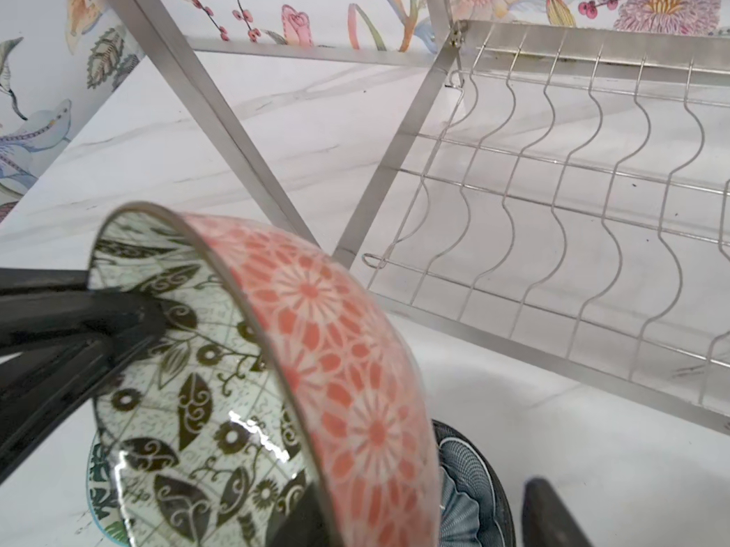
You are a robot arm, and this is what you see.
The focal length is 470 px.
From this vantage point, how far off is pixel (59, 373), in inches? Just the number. 5.5
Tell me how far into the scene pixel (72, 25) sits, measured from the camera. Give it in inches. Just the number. 27.3
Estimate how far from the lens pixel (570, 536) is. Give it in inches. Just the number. 2.9
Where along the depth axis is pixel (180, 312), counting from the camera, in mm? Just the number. 149
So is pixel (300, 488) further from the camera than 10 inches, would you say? no
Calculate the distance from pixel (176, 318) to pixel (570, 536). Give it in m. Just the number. 0.120
